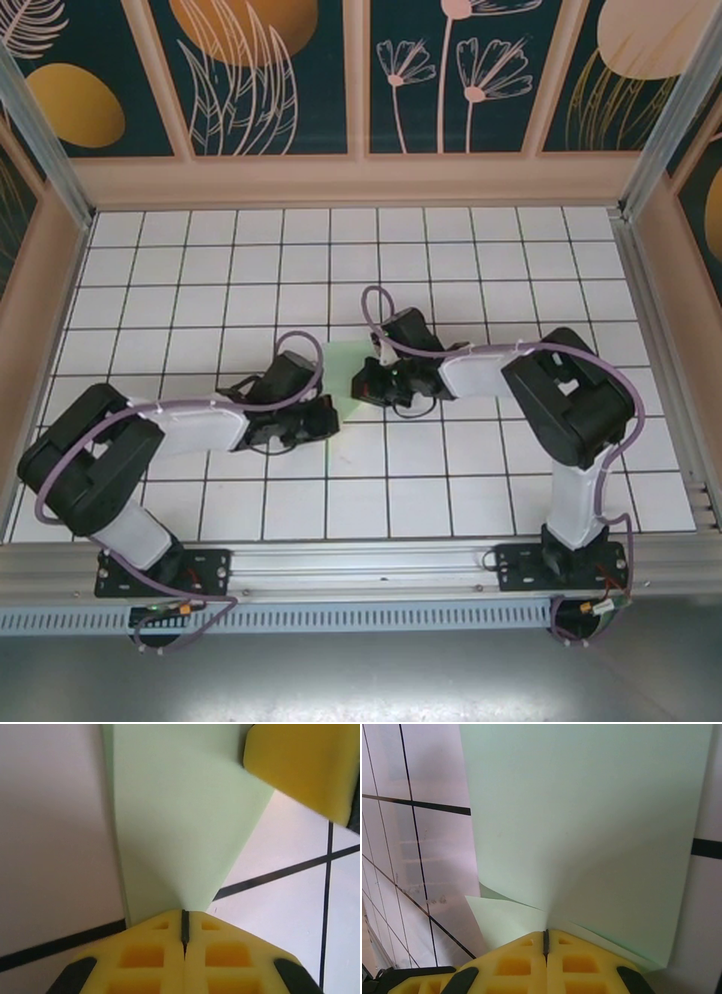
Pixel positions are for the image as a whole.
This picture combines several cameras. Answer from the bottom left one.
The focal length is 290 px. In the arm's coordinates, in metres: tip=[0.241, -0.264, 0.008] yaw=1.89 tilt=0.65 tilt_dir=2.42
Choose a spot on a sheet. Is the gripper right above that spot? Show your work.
Sheet: at (175, 791)
Going straight down, the gripper lands at: (179, 922)
Offset right in the picture: about -0.002 m
Offset up in the picture: about 0.044 m
Picture right, in the arm's axes = (cos(yaw), sin(yaw)) = (cos(1.89), sin(1.89)) = (-0.314, 0.949)
Picture up, in the arm's axes = (-sin(yaw), cos(yaw)) = (-0.949, -0.314)
Move = offset right * picture right + offset up * picture up = -0.002 * (-0.314, 0.949) + 0.044 * (-0.949, -0.314) = (-0.041, -0.016) m
New position = tip + move = (0.241, -0.264) + (-0.041, -0.016) = (0.200, -0.280) m
Length of the move = sqrt((-0.041)^2 + (-0.016)^2) = 0.044 m
Lined up (within 0.02 m)? 0.044 >= 0.02, so no
